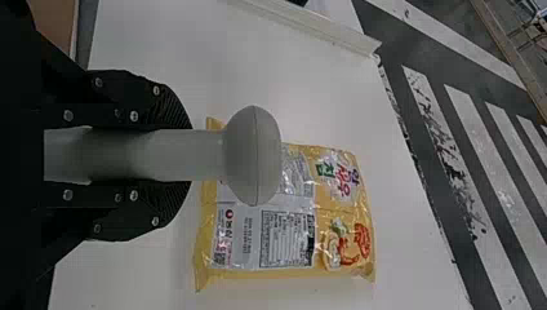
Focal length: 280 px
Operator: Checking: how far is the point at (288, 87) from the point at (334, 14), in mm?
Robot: 375
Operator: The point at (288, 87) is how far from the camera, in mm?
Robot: 505
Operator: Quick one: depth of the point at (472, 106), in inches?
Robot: 127.1
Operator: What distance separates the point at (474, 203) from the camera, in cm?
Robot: 224.5
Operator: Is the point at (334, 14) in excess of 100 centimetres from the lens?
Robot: No
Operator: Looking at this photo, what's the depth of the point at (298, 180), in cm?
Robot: 33.7
